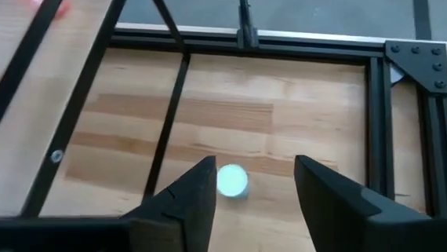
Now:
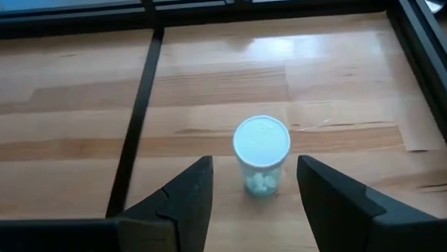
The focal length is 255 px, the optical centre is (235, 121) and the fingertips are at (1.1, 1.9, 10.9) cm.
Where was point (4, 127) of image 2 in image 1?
[80, 120]
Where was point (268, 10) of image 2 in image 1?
[270, 53]
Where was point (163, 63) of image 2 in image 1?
[187, 86]
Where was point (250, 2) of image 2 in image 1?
[256, 48]
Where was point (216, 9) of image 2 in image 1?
[229, 49]
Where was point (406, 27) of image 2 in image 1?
[369, 88]
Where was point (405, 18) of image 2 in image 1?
[370, 81]
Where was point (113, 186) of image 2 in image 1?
[148, 177]
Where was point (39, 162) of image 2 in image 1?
[103, 151]
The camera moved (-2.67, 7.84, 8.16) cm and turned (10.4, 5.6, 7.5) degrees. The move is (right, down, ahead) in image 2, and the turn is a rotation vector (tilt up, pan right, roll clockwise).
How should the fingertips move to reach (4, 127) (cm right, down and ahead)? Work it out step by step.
Same point in image 1: (80, 120)
Lens distortion: small
With the camera's turn undone = (80, 120) rotated by (-10.4, -5.6, -7.5) degrees = (44, 192)
Disparity in y = 192 - 127 = 65 px
Pixels from centre = 192 - 121 = 71 px
Depth = (focal length × move down - pixels from centre × move ahead) / disparity = (255 × 7.84 - 71 × 8.16) / 65 = (1999.2 - 579.36) / 65 = 1419.84 / 65 = 21.8 cm
Right of the camera ≈ -20.1 cm
Down from the camera ≈ 0.5 cm
Offset = (right, down, depth) - fingertips = (-20.1, 0.5, 21.8) - (1.1, 1.9, 10.9) = (-21.2, -1.4, 10.9) cm
Would the fingertips close on that exact spot? no
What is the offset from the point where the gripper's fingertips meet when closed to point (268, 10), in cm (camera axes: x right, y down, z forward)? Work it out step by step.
Same point in image 1: (270, 53)
Lens distortion: small
With the camera's turn undone = (270, 53) rotated by (-10.4, -5.6, -7.5) degrees = (238, 99)
Disparity in y = 99 - 10 = 89 px
Pixels from centre = 99 - 121 = -22 px
Depth = (focal length × move down - pixels from centre × move ahead) / disparity = (255 × 7.84 - (-22) × 8.16) / 89 = (1999.2 - (-179.52)) / 89 = 2178.72 / 89 = 24.5 cm
Right of the camera = (x - centre x) × depth / focal length = (268 - 235) × 24.5 / 255 = 3.2 cm
Down from the camera = (y - centre y) × depth / focal length = (10 - 121) × 24.5 / 255 = -10.7 cm
Offset = (right, down, depth) - fingertips = (3.2, -10.7, 24.5) - (1.1, 1.9, 10.9) = (2.1, -12.6, 13.6) cm
Would the fingertips close on that exact spot? no
